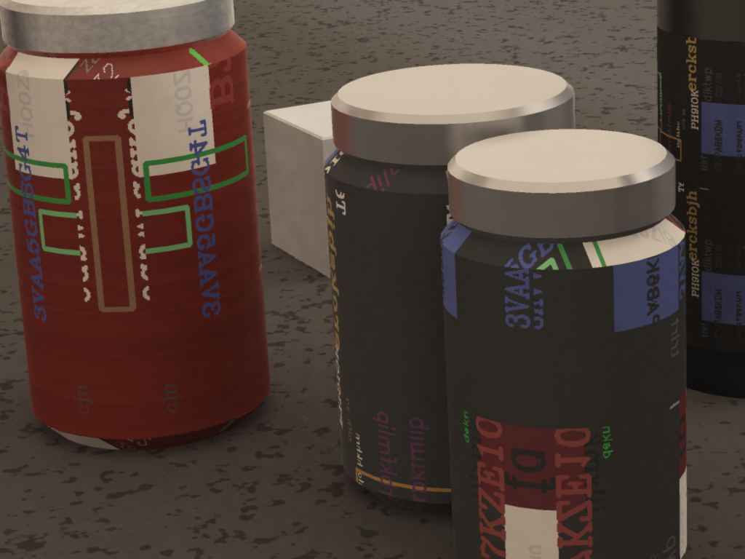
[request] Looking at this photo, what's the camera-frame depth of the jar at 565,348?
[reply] about 49.3 cm
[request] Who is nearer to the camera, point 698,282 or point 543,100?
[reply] point 543,100
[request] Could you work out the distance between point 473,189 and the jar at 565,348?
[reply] about 4.4 cm
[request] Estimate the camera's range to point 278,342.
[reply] about 72.0 cm
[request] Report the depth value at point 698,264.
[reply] about 64.2 cm
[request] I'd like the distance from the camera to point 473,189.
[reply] about 49.5 cm
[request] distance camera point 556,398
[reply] about 49.7 cm
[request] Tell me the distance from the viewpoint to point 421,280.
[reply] about 54.9 cm
